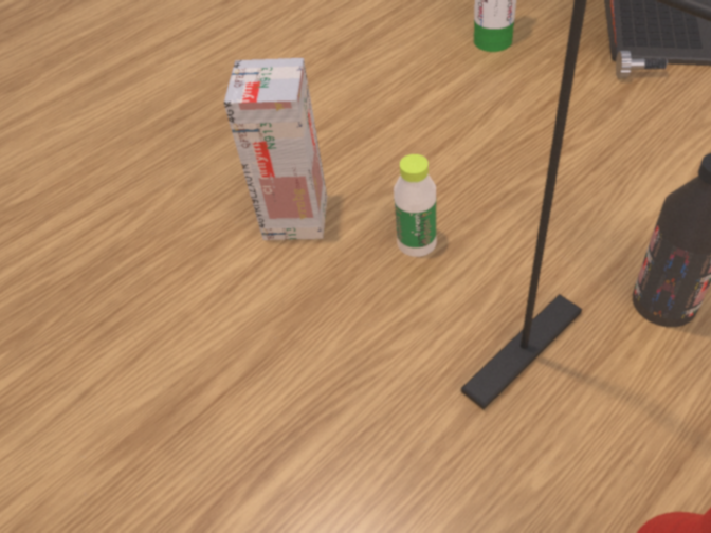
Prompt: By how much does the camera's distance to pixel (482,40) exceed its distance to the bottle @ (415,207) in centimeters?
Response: 29.9 centimetres.

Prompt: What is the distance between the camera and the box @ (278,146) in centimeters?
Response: 74.8 centimetres.

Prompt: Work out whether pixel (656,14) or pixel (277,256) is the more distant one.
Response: Pixel (656,14).

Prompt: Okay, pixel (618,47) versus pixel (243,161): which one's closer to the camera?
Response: Pixel (243,161).

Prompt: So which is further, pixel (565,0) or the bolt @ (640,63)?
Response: Pixel (565,0).

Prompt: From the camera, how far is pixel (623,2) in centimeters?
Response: 110.4 centimetres.

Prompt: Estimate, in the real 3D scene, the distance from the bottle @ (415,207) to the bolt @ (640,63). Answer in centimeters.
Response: 45.8 centimetres.

